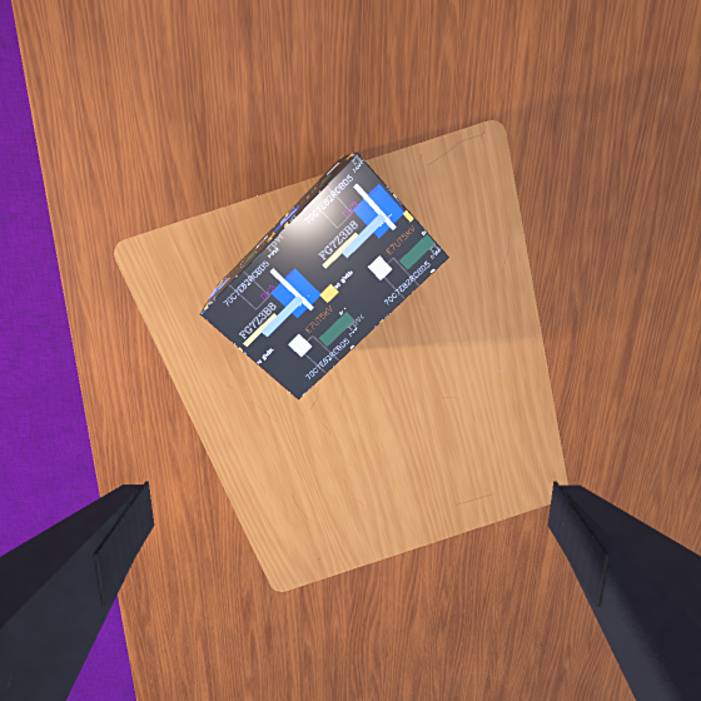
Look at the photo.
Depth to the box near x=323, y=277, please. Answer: 267mm.
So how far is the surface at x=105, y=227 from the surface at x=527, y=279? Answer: 286mm.
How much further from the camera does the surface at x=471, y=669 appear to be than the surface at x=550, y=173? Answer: 149mm.
